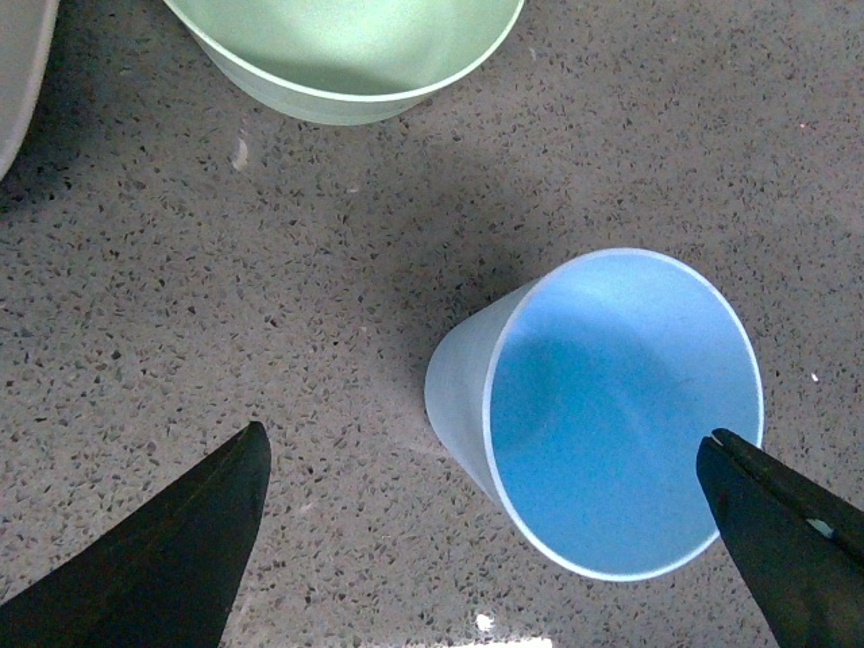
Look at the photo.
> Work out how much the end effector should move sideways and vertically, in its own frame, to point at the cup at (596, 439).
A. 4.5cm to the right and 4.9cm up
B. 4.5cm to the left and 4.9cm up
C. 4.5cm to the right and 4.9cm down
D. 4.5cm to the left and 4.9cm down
C
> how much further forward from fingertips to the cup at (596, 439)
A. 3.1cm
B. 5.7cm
B
